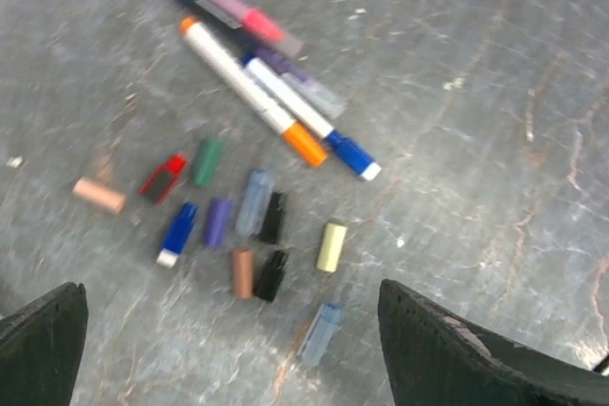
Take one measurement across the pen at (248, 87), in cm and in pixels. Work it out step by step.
Real size ~ 12.3 cm
Edges: (183, 21), (322, 161)
Size in pixels = sqrt((322 - 183)**2 + (161 - 21)**2) = 197 px
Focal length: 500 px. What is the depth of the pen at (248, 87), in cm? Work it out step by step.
Distance from the camera = focal length * real size / size in pixels = 500 * 12.3 / 197 = 31.2 cm
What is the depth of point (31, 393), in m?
0.108
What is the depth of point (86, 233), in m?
0.327
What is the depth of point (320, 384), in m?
0.340
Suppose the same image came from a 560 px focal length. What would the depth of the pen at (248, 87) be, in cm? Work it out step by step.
Distance from the camera = focal length * real size / size in pixels = 560 * 12.3 / 197 = 35.0 cm
